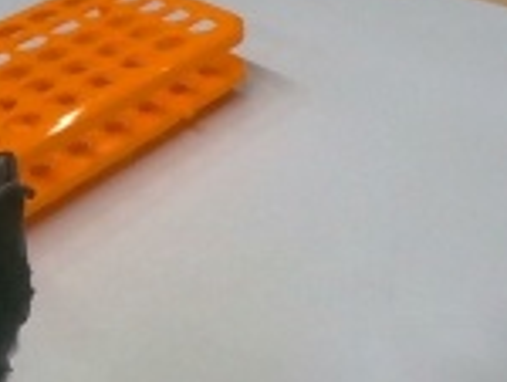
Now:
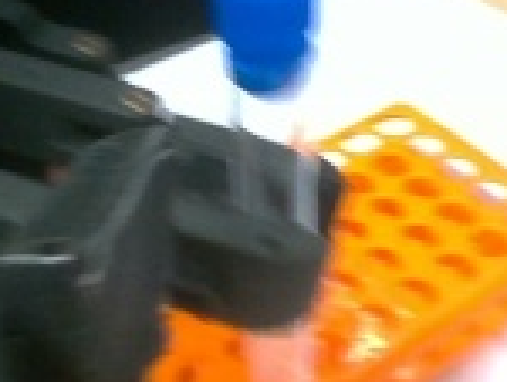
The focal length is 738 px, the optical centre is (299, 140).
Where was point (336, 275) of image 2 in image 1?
[31, 84]
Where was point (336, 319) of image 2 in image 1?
[27, 106]
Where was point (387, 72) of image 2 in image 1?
out of view
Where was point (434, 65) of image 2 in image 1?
out of view
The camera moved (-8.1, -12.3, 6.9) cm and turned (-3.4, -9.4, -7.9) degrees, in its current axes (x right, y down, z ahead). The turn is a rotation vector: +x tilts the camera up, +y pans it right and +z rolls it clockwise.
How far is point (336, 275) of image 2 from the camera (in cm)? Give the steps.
Same point in image 1: (31, 84)
Lens distortion: small
Corrected for the turn = (31, 84) rotated by (3.4, 9.4, 7.9) degrees = (172, 16)
Shift in y = 16 - 275 = -259 px
Pixels from centre = 16 - 140 = -124 px
Depth = (focal length · move down - pixels from centre · move ahead) / shift = (738 · (-12.3) - (-124) · 6.9) / (-259) = (-9077.4 - (-855.6)) / (-259) = -8221.8 / (-259) = 31.7 cm
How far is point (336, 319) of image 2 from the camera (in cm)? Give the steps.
Same point in image 1: (27, 106)
Lens distortion: small
Corrected for the turn = (27, 106) rotated by (3.4, 9.4, 7.9) degrees = (166, 37)
Shift in y = 37 - 319 = -282 px
Pixels from centre = 37 - 140 = -103 px
Depth = (focal length · move down - pixels from centre · move ahead) / shift = (738 · (-12.3) - (-103) · 6.9) / (-282) = (-9077.4 - (-710.7)) / (-282) = -8366.7 / (-282) = 29.7 cm
